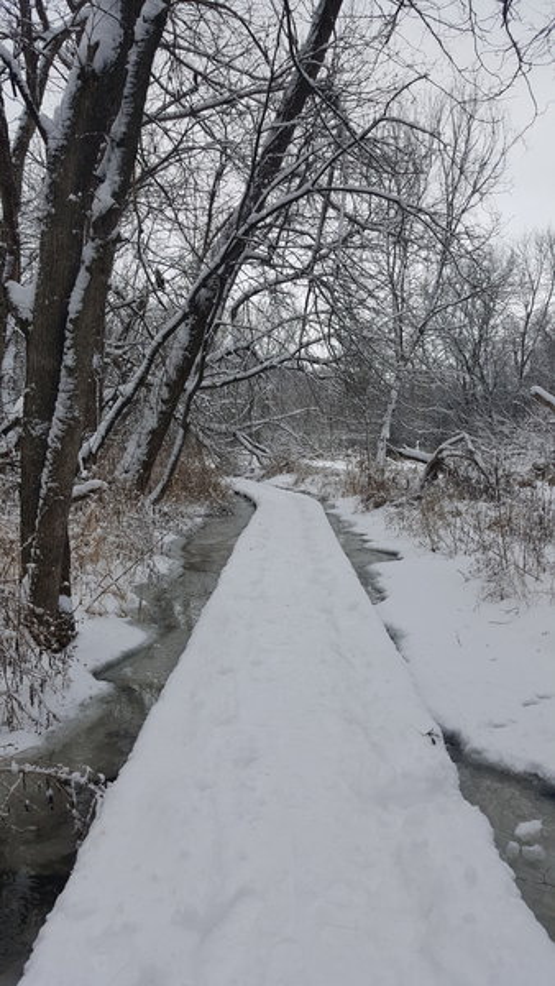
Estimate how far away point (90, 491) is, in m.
4.527
